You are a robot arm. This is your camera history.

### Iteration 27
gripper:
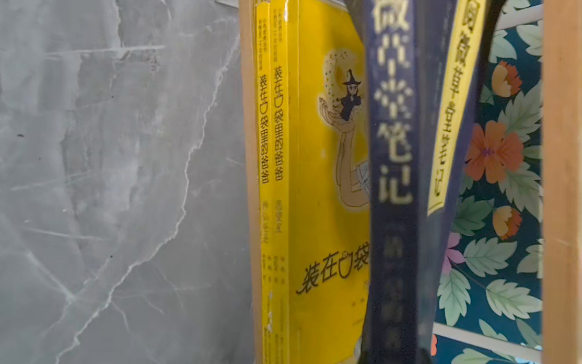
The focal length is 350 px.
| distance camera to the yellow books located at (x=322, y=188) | 21.7 centimetres. |
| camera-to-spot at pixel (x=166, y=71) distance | 22.7 centimetres. |

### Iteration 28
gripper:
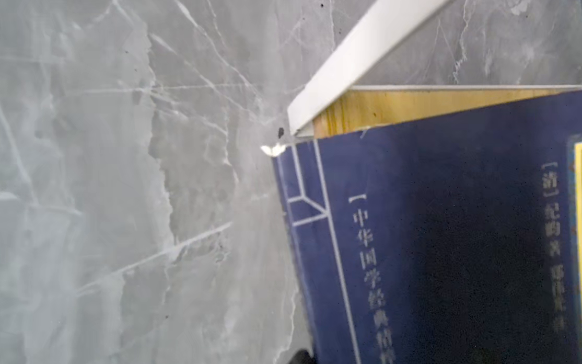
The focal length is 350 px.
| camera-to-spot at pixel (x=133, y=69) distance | 15.4 centimetres. |
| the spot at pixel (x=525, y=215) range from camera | 9.3 centimetres. |
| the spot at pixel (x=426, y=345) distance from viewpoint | 9.5 centimetres. |
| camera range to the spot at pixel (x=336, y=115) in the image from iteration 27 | 22.0 centimetres. |
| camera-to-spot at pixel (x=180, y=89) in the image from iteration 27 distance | 23.2 centimetres. |

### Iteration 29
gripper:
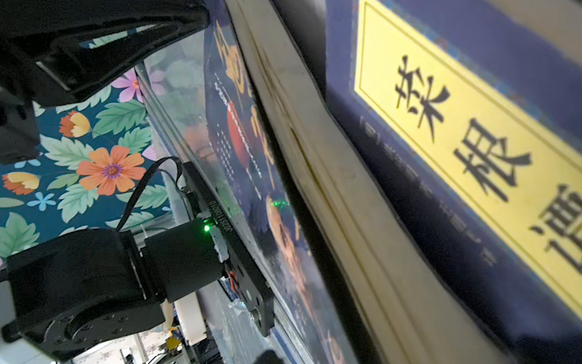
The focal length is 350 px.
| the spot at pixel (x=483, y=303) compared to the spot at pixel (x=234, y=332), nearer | The spot at pixel (x=483, y=303). |
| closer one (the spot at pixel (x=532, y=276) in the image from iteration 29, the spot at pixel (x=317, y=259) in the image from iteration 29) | The spot at pixel (x=532, y=276) in the image from iteration 29. |
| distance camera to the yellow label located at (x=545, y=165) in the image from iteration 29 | 5.6 centimetres. |
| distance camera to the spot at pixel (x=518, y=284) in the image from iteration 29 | 7.4 centimetres. |
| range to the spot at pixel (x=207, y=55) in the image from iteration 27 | 24.1 centimetres. |
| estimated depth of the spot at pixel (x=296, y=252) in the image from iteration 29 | 16.5 centimetres. |
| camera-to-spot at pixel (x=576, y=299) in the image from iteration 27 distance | 9.2 centimetres. |
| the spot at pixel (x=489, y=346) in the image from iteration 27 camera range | 30.6 centimetres. |
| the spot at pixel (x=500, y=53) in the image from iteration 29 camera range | 5.5 centimetres. |
